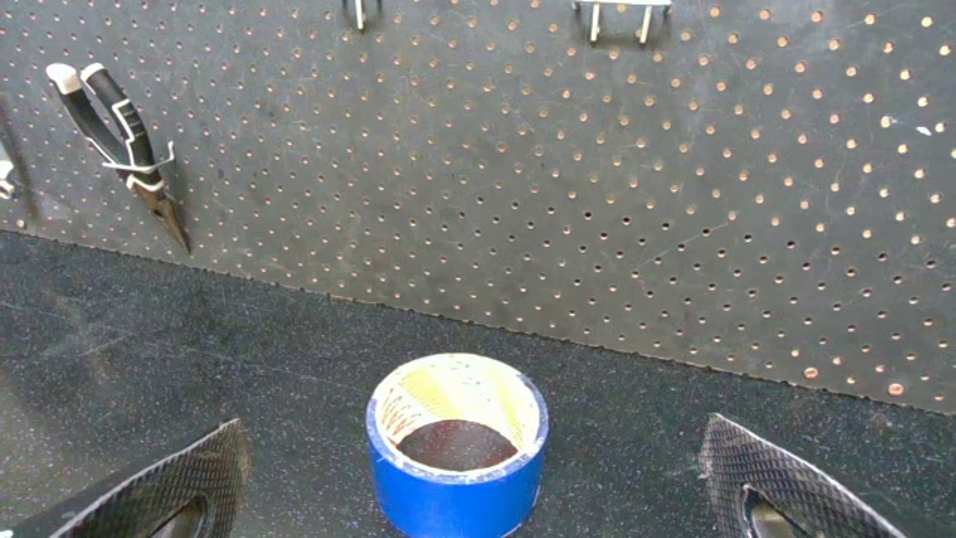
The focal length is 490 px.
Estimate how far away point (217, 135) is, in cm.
39.4
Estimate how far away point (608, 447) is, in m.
0.29
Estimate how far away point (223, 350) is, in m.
0.36
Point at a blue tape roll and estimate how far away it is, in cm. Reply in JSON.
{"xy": [442, 502], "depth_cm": 22.3}
